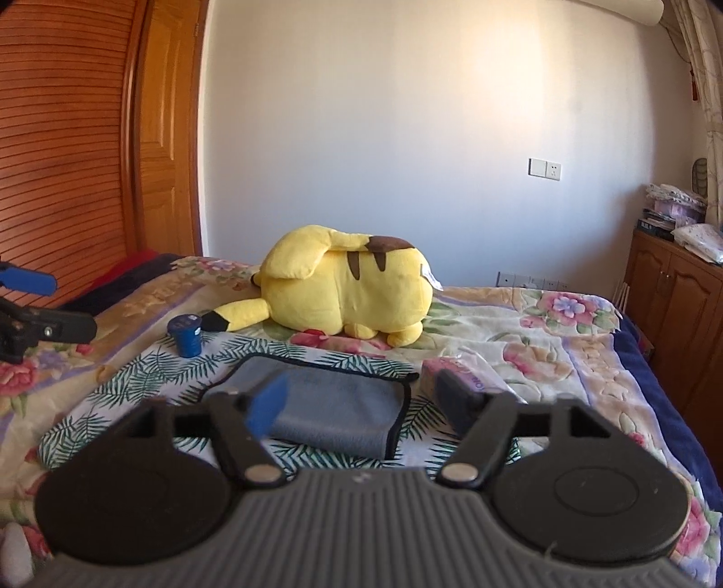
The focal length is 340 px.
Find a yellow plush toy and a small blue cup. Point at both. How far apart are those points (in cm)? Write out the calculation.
Yellow plush toy: pixel (327, 280), depth ~ 69.1 cm
Small blue cup: pixel (184, 327), depth ~ 54.2 cm
Offset across the image ~ 26.5 cm
Depth offset = 69.1 - 54.2 = 14.9 cm
Straight-line distance = sqrt(offset across the image**2 + depth offset**2) = sqrt(26.5**2 + 14.9**2) = 30.4 cm
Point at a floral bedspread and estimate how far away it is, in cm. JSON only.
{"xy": [548, 343], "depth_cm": 68.5}
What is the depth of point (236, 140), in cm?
164.5
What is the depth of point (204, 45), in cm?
141.3
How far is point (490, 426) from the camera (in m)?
0.071
